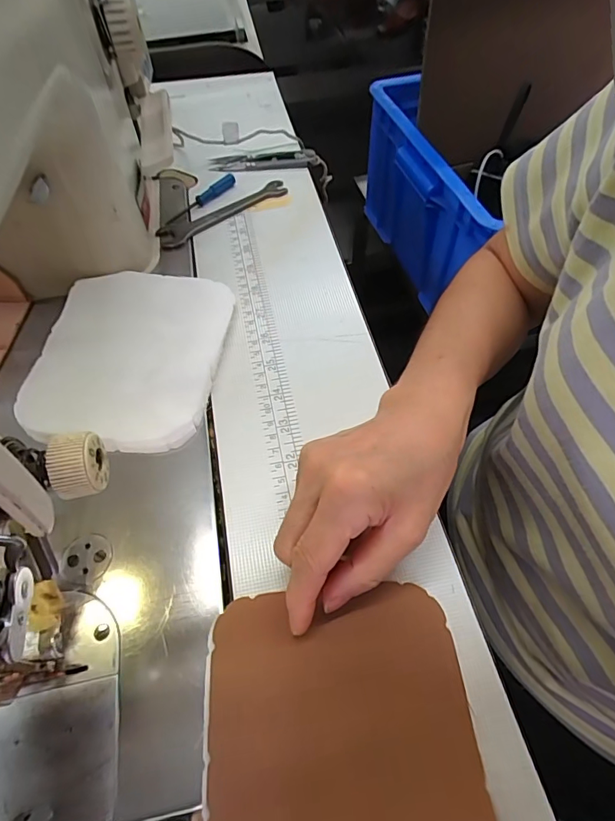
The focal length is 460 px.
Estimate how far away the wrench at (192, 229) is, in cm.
41.3
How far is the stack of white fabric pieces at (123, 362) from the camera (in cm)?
31.5
